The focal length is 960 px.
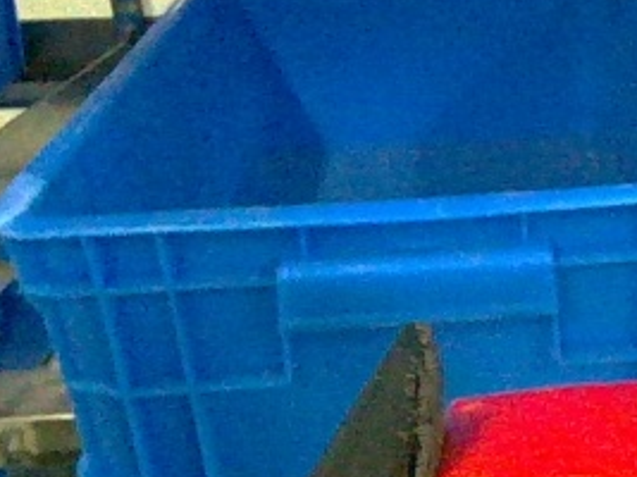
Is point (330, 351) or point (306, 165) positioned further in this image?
point (306, 165)

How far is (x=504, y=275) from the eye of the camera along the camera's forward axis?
14.06 inches

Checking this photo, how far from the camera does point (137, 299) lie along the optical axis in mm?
389

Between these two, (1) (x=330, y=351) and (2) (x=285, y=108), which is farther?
(2) (x=285, y=108)

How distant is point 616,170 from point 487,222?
390 millimetres

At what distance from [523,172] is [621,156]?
81 millimetres

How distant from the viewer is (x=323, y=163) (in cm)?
78.4

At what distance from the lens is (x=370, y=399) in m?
0.081

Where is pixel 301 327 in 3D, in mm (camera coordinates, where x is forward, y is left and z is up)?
(374, 5, -33)

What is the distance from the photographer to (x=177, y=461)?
1.413 ft

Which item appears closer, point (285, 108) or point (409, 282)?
point (409, 282)

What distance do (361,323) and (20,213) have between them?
5.30 inches

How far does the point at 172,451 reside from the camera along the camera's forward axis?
429 mm

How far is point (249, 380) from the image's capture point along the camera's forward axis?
0.403m

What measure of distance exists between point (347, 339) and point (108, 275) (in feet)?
0.304

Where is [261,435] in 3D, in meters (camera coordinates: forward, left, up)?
(0.419, 0.022, -0.081)

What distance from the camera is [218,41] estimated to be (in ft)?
2.351

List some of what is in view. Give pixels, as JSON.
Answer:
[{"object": "open dark blue crate", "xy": [421, 191]}]
